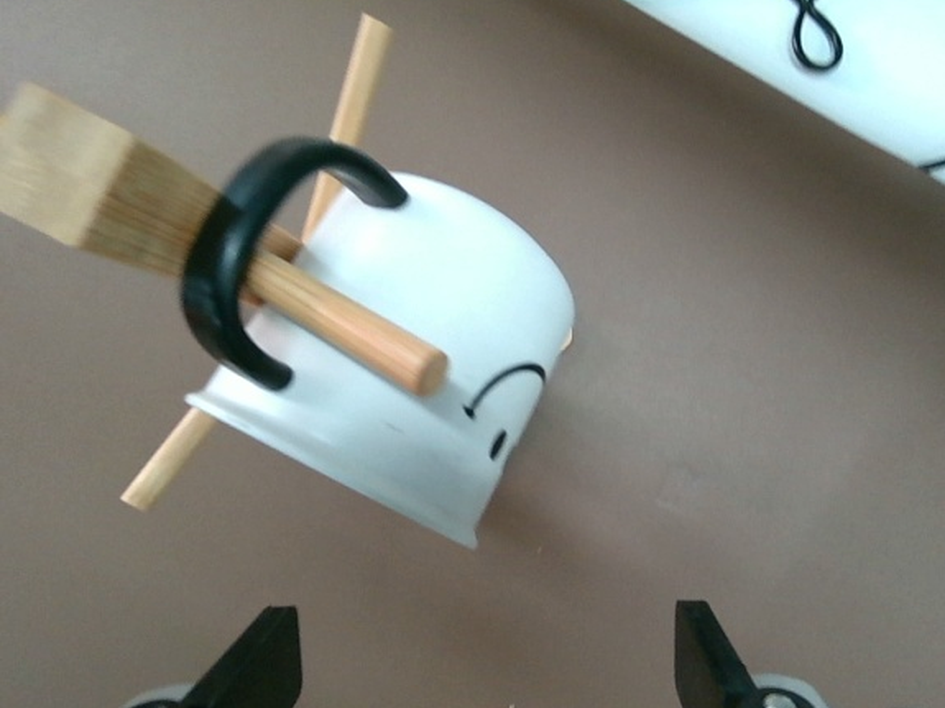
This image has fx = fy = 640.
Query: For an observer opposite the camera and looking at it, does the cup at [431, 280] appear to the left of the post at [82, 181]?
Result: yes
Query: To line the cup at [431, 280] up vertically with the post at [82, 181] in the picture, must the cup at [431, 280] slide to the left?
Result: yes
